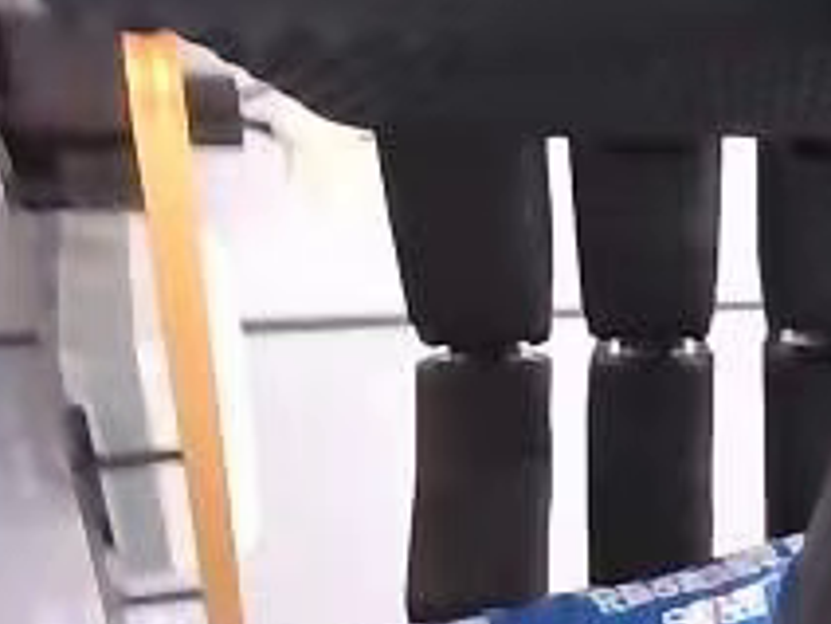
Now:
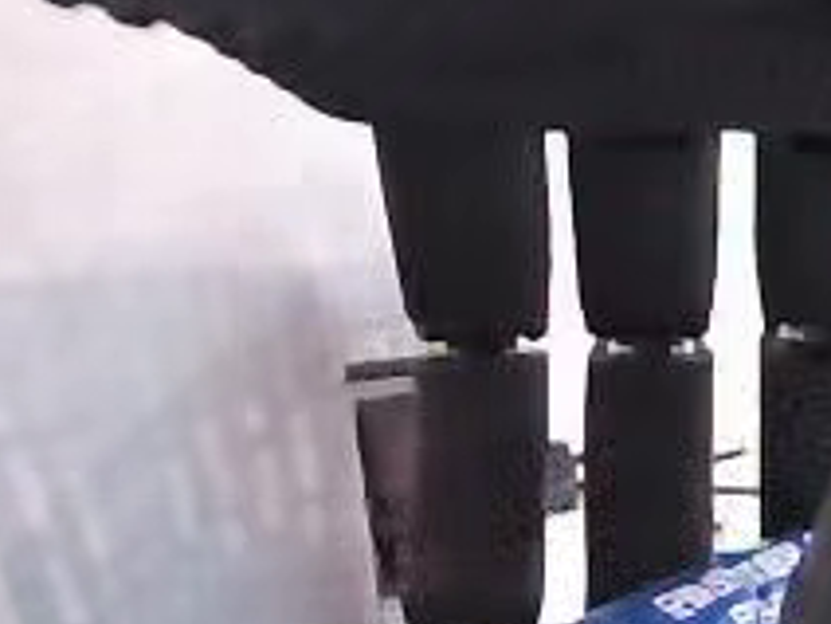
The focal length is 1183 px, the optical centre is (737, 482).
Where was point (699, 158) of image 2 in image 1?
on the gripper
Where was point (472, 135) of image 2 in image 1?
on the gripper
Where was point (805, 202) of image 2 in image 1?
on the gripper
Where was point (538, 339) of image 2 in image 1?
on the gripper
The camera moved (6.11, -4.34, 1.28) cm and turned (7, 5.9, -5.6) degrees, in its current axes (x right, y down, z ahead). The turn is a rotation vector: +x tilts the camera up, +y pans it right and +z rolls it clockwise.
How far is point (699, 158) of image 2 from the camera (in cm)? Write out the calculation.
Match in image 1: it moves with the camera, so can't triangulate
Depth by eye ≈ 14.6 cm
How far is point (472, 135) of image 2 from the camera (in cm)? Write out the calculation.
Match in image 1: it moves with the camera, so can't triangulate
Depth by eye ≈ 5.7 cm
